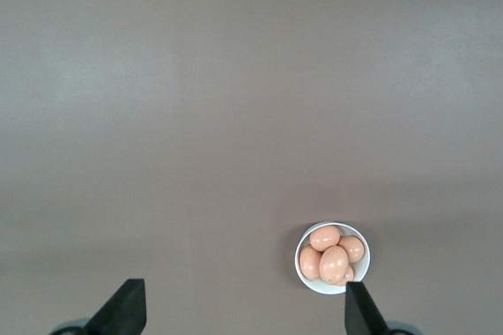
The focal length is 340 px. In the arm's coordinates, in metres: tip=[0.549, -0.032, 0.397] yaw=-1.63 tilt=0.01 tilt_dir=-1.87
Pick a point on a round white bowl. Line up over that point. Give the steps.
Round white bowl: at (301, 272)
Going straight down, the gripper lands at: (259, 172)
Gap right in the picture ≈ 0.064 m
Gap up in the picture ≈ -0.157 m
Picture right, in the arm's axes = (cos(yaw), sin(yaw)) = (cos(-1.63), sin(-1.63)) = (-0.059, -0.998)
Picture up, in the arm's axes = (-sin(yaw), cos(yaw)) = (0.998, -0.059)
Move = gap right × picture right + gap up × picture up = 0.064 × (-0.059, -0.998) + (-0.157) × (0.998, -0.059) = (-0.160, -0.055) m
Target = tip + move = (0.549, -0.032) + (-0.160, -0.055) = (0.389, -0.087) m
Length of the move = √((-0.160)² + (-0.055)²) = 0.169 m
Lined up before moving (within 0.02 m)? 0.169 ≥ 0.02, so no
